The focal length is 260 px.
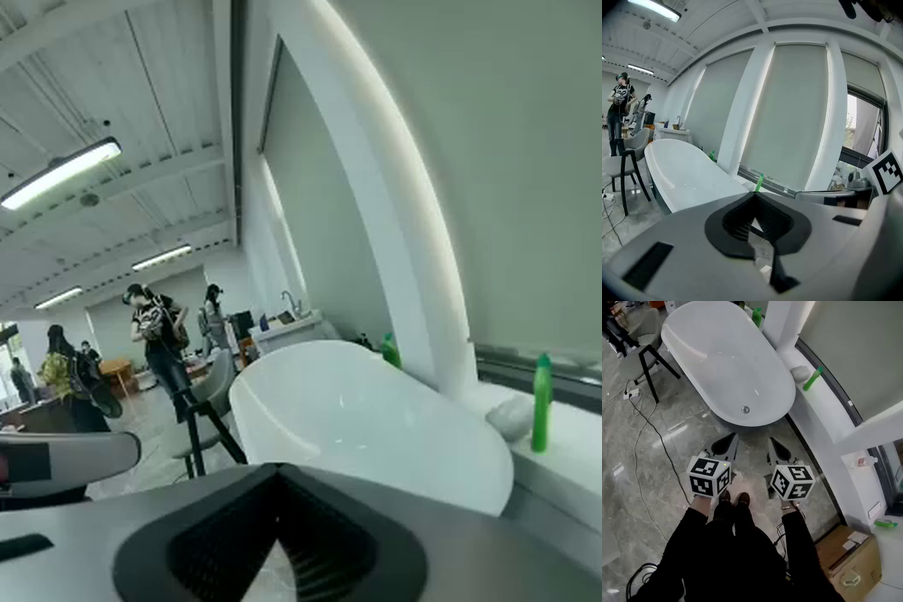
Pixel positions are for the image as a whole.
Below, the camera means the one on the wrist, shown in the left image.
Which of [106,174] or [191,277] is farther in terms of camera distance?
[191,277]

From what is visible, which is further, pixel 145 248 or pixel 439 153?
pixel 145 248

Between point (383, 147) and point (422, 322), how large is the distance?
22.76 inches

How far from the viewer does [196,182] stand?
293.2 cm

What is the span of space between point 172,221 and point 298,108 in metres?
2.920

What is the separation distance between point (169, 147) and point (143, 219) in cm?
138.0

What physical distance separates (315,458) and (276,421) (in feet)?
0.864

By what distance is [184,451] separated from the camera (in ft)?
3.310

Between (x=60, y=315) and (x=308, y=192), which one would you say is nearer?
(x=308, y=192)

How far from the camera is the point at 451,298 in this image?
2.620 ft

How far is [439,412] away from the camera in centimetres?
64.6

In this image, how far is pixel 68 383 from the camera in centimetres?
186.0

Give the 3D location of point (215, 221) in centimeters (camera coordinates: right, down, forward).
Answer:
(-134.0, -128.9, 394.6)

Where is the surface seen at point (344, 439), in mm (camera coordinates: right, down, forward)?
(221, 661, 1121)

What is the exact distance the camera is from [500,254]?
61.9cm

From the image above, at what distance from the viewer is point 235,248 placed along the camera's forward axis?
13.930 ft

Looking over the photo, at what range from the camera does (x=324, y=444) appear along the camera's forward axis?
3.721 ft

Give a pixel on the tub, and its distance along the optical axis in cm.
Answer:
[359,405], 114.7 cm
